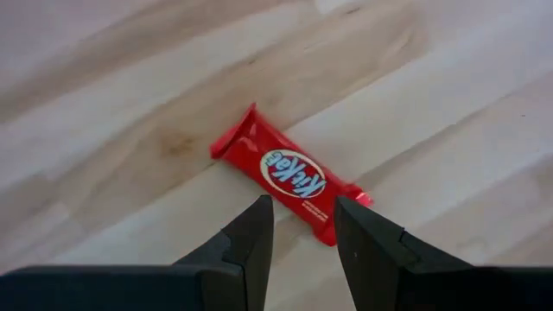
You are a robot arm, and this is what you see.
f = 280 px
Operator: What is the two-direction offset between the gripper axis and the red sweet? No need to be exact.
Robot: 2 centimeters to the left / 1 centimeter up
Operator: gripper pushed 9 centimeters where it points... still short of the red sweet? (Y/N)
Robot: N
